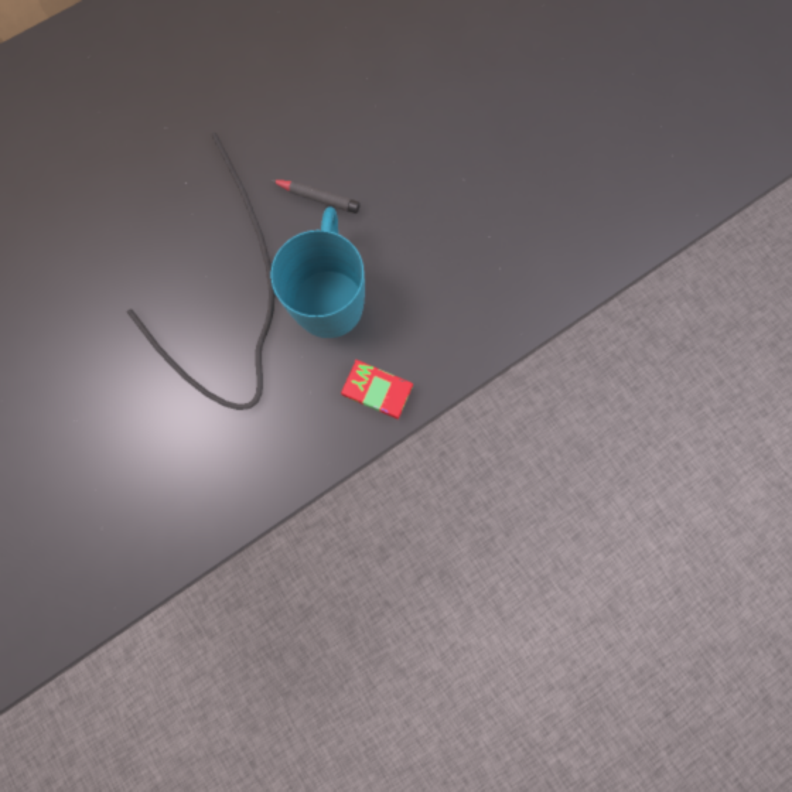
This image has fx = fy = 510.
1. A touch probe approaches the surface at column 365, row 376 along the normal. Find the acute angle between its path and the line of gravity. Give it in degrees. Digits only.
0
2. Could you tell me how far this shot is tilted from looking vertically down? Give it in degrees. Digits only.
11
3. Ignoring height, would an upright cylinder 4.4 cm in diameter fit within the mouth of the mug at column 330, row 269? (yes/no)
Yes.
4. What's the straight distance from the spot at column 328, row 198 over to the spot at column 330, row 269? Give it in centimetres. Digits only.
8.1
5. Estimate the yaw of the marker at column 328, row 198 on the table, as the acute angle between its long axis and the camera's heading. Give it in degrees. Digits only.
72
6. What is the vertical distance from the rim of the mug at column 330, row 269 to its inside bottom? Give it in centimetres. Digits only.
7.7
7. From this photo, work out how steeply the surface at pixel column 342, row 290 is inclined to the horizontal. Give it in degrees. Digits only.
0
